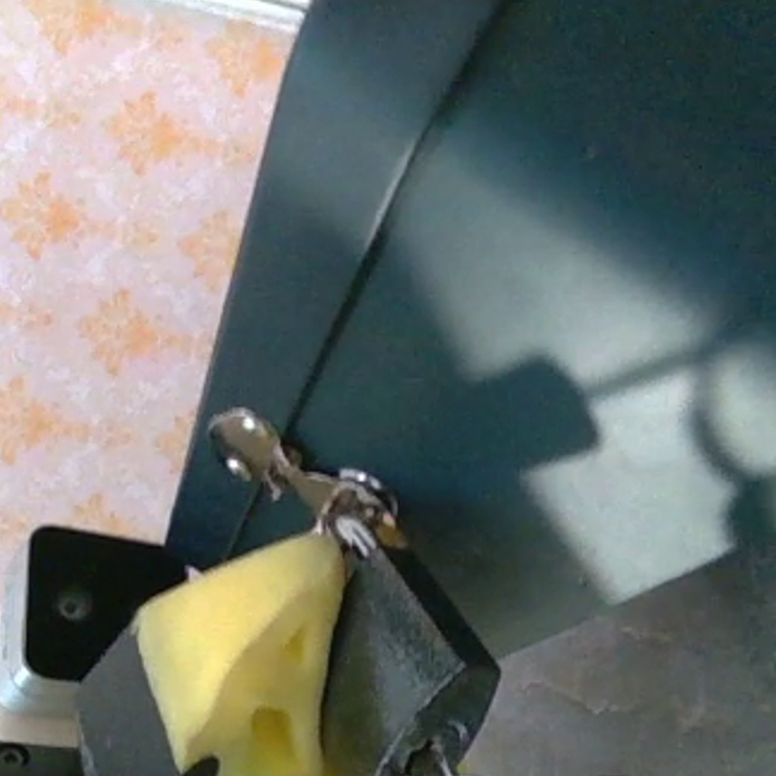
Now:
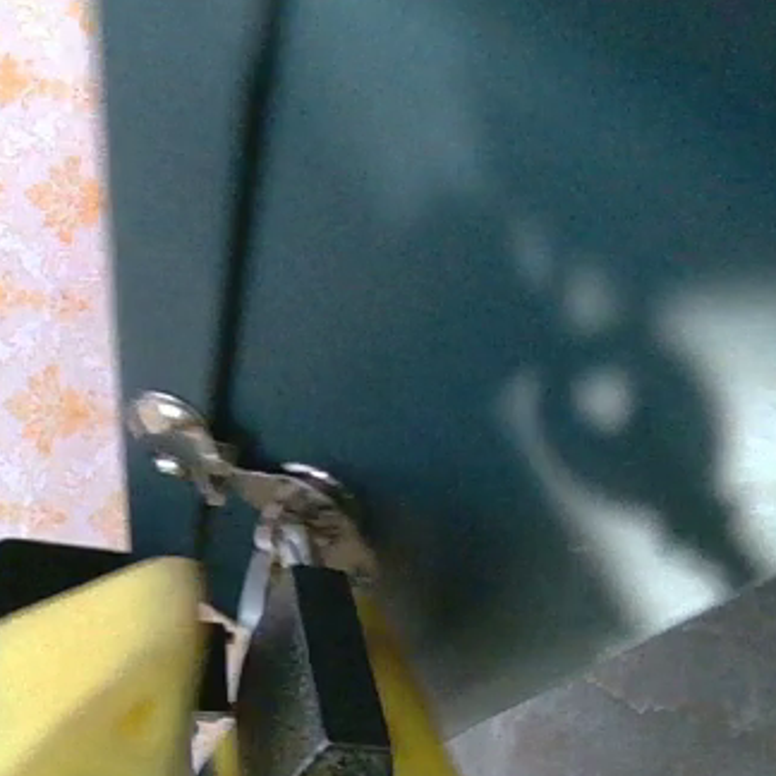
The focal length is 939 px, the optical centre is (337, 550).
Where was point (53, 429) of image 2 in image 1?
[17, 440]
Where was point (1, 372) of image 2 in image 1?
out of view
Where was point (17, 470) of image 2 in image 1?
out of view
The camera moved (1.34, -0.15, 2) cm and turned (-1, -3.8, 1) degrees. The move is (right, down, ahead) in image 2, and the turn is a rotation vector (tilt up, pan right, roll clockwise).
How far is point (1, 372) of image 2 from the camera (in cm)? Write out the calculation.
Same point in image 1: out of view, so can't triangulate
Depth by eye: about 62.4 cm
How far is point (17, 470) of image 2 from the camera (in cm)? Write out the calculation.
Same point in image 1: out of view, so can't triangulate
Depth by eye: about 62.7 cm
